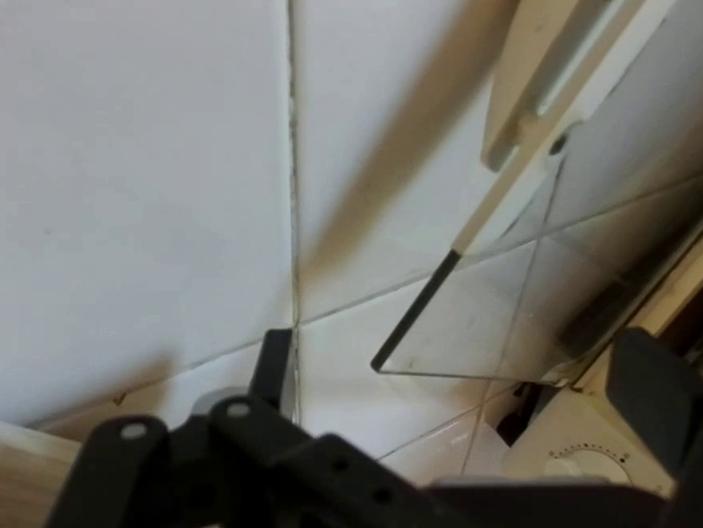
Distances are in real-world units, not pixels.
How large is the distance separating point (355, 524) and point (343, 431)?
17.1 cm

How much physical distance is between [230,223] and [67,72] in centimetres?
5.3

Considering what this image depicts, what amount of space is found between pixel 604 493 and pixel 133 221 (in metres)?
0.112

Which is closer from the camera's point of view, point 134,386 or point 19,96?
point 19,96

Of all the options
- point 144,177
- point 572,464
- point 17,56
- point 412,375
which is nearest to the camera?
point 17,56

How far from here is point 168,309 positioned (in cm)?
15.8

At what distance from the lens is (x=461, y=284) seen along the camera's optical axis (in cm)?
22.8

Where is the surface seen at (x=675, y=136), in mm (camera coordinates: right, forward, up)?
(136, 250, 53)

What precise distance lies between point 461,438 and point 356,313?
5.87 inches

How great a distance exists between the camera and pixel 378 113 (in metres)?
0.158

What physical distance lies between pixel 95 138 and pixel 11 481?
72 millimetres

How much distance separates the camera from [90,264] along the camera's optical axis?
0.454 feet

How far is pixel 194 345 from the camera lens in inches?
6.75

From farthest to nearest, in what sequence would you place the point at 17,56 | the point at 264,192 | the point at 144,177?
the point at 264,192 → the point at 144,177 → the point at 17,56

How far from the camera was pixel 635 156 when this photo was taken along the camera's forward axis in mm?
242

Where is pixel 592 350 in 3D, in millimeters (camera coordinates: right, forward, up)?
(114, 280, -41)

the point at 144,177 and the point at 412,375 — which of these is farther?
the point at 412,375

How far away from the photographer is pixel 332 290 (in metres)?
0.190

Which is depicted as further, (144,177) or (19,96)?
(144,177)

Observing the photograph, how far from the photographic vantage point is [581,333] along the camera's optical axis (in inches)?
11.52

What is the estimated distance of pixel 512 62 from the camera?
0.516 ft

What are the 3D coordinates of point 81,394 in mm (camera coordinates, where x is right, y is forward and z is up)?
(-74, 159, -36)

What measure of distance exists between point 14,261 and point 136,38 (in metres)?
0.055
